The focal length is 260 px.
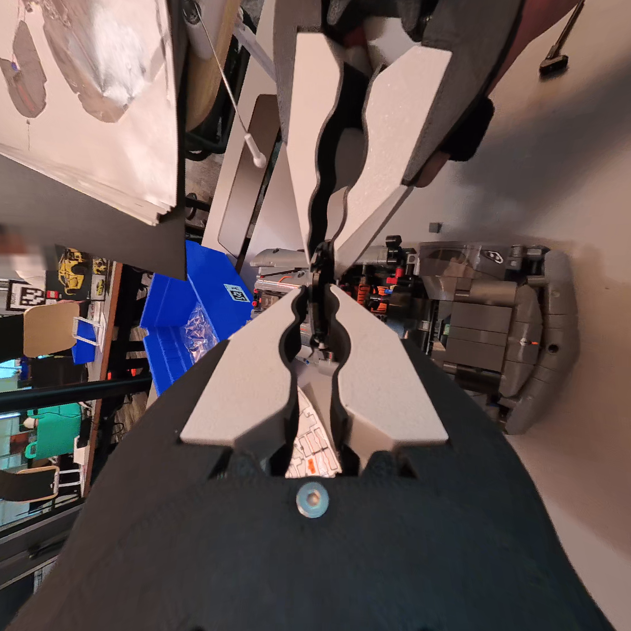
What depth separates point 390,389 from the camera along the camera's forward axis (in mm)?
75

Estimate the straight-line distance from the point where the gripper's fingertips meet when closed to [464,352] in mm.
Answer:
107

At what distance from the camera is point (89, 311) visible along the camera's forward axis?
1.717 m

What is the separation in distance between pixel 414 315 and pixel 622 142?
0.159 m

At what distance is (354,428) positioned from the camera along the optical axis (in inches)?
2.68

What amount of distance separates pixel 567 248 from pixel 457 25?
0.532 ft

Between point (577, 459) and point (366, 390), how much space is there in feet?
0.640

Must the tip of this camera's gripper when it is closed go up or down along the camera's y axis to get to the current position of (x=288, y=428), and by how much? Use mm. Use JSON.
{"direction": "down", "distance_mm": 48}

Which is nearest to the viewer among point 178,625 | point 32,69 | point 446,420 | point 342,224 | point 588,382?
point 178,625

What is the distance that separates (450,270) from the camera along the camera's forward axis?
0.179 m

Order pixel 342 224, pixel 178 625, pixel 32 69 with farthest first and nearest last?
pixel 32 69 → pixel 342 224 → pixel 178 625

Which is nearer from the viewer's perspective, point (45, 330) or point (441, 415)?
point (441, 415)

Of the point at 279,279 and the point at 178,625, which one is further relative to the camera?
the point at 279,279

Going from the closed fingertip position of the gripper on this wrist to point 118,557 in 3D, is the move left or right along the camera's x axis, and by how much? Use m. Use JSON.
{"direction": "left", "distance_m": 0.032}

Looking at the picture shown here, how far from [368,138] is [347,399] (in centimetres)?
10.4

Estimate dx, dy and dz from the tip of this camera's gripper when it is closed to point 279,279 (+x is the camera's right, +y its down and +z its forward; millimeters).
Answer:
(-38, -22, 126)

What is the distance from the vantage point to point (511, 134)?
0.656 feet

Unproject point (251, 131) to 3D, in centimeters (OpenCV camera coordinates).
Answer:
(-10.7, -31.1, 44.7)

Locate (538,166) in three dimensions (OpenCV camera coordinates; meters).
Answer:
(0.159, -0.106, 0.188)

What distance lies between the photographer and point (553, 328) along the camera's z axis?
0.156m

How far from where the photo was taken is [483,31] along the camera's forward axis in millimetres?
80

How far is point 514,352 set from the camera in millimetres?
160

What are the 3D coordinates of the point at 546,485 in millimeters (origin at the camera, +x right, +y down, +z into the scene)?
(157, 116, 181)

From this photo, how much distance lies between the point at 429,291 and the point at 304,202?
10.9 cm

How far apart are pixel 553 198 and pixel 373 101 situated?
16.2 cm

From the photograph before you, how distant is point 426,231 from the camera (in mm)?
242

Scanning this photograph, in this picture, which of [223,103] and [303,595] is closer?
[303,595]
